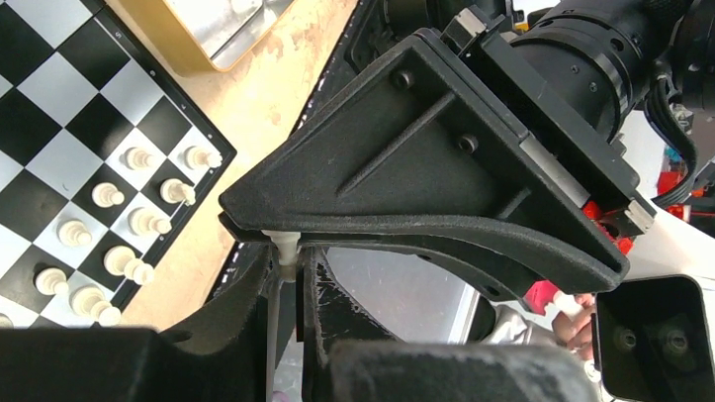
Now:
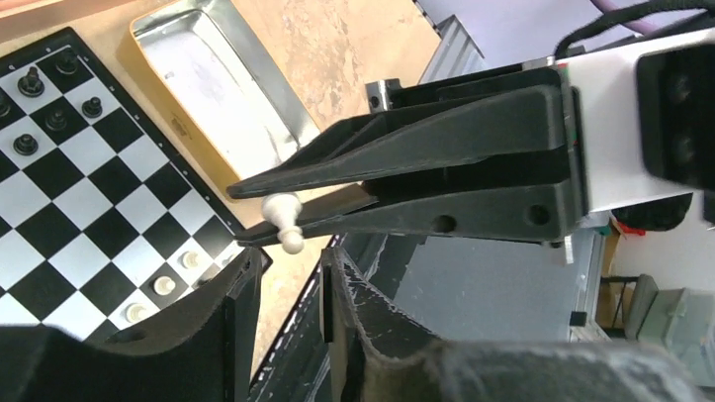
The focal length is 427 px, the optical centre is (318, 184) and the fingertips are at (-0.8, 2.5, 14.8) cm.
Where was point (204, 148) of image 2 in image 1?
[147, 1]
